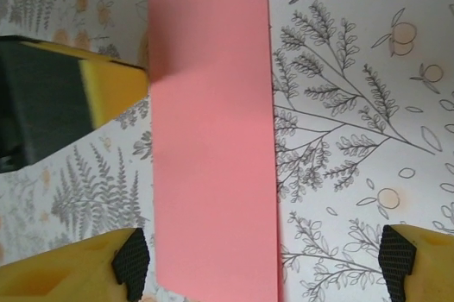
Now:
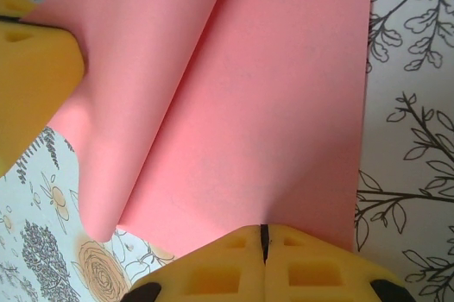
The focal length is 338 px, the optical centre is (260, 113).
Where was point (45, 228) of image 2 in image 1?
hidden
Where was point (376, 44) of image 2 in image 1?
[281, 191]
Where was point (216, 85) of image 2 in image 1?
[222, 205]
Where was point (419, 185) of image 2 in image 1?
[301, 250]
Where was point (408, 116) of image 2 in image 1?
[294, 220]
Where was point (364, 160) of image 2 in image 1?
[282, 239]
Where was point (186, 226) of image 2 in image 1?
[207, 279]
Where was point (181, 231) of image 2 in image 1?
[204, 283]
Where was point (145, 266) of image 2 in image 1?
out of view
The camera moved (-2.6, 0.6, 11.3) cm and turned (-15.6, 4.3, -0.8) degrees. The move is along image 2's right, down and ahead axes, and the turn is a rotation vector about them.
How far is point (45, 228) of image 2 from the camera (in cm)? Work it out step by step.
Same point in image 1: hidden, so can't triangulate
Depth by eye ≈ 17.8 cm
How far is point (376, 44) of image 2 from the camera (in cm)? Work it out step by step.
Same point in image 1: (281, 191)
Lens distortion: small
With the camera's turn undone = (281, 191) rotated by (15.6, -4.3, 0.8) degrees = (255, 98)
Disparity in x = 255 - 376 = -121 px
Pixels from centre = 255 - 260 = -5 px
Depth = (focal length × move right - pixels from centre × move ahead) / disparity = (338 × (-2.6) - (-5) × 11.3) / (-121) = (-878.8 - (-56.5)) / (-121) = -822.3 / (-121) = 6.8 cm
